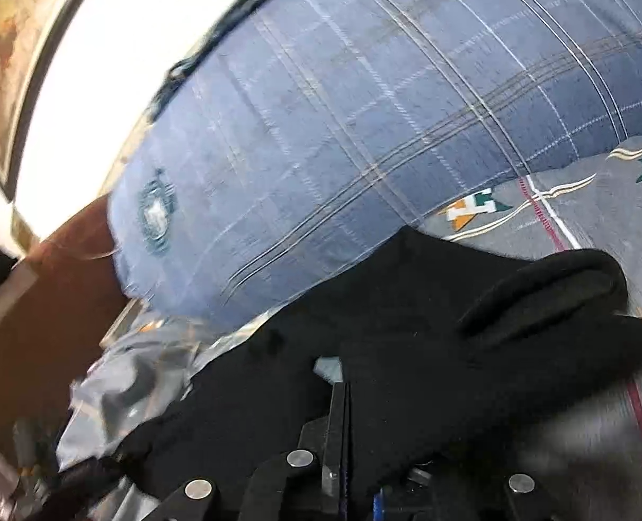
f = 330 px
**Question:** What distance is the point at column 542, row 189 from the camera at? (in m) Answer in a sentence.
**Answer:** The camera sees the point at column 542, row 189 at a depth of 0.277 m.

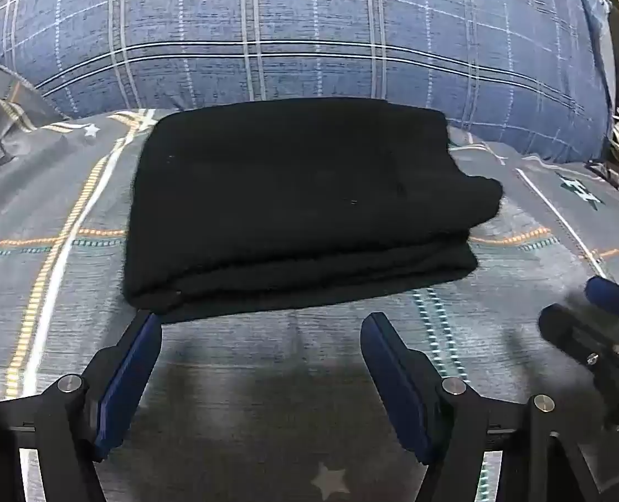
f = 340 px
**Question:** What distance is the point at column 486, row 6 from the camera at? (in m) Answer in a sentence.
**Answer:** The camera sees the point at column 486, row 6 at a depth of 0.364 m.

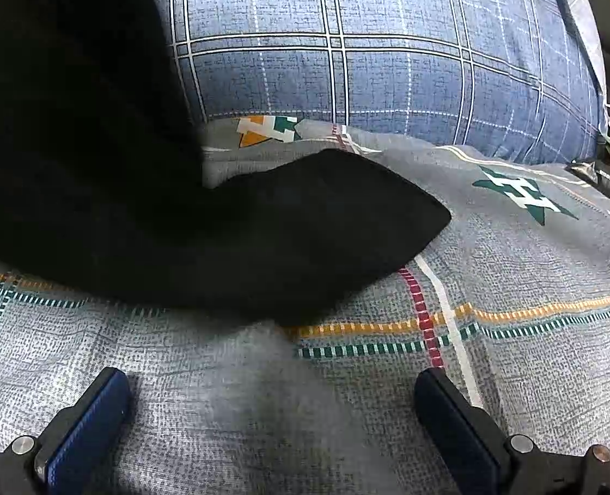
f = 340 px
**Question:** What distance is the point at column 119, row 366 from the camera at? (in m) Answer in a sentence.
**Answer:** The camera sees the point at column 119, row 366 at a depth of 0.102 m.

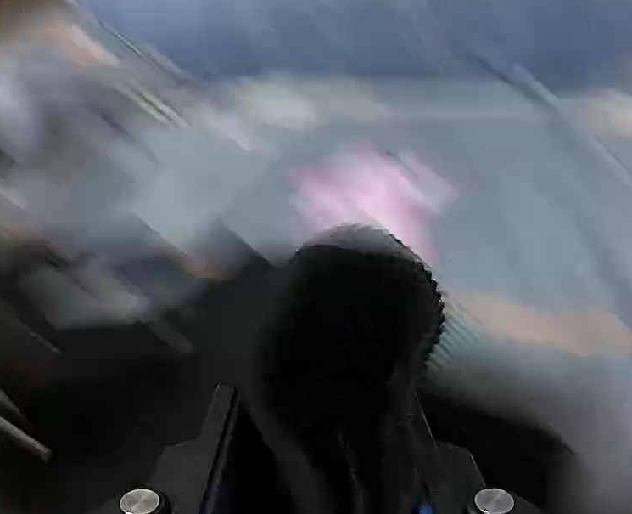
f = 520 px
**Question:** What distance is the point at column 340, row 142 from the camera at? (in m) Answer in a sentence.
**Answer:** The camera sees the point at column 340, row 142 at a depth of 0.366 m.

